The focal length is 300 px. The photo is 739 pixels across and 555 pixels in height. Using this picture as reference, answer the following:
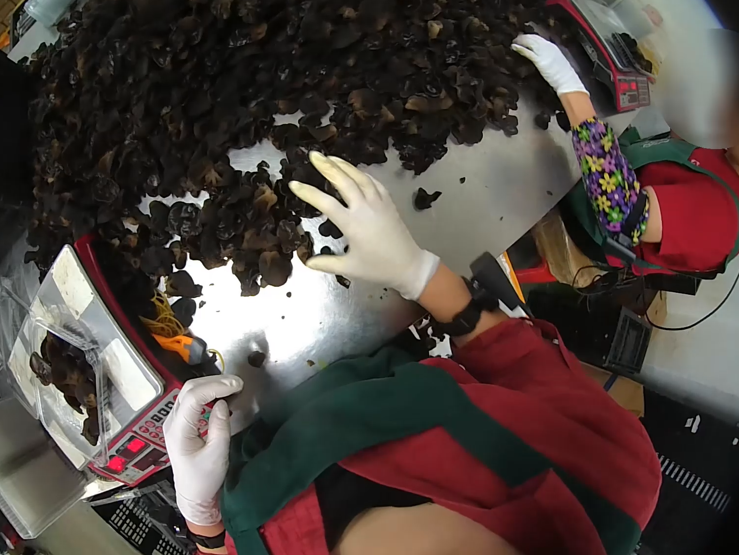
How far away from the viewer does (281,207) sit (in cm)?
34.1

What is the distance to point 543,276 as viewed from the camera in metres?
0.955

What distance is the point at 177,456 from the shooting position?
0.194m

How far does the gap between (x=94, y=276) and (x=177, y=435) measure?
221 millimetres

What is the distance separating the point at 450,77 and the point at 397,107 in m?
0.086

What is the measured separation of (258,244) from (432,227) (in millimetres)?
232

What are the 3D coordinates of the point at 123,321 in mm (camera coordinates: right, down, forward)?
(-280, 54, 261)

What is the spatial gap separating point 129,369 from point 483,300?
0.404 meters

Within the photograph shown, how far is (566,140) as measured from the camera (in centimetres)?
45.8

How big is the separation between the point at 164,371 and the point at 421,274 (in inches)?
12.30

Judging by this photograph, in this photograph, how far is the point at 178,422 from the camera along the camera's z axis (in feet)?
0.648

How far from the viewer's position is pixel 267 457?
216 millimetres

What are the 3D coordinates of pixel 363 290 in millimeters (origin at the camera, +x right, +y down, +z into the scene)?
(-7, 17, 396)

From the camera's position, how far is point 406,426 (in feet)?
0.680

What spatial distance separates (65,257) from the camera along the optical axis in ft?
0.722

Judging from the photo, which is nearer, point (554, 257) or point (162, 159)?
point (162, 159)

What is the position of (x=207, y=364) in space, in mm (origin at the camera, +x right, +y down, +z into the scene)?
(-217, 121, 357)

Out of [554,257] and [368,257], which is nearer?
[368,257]

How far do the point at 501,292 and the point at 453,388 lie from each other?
14.0cm

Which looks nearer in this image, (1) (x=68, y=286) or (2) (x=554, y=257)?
(1) (x=68, y=286)

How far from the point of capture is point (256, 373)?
1.253 feet
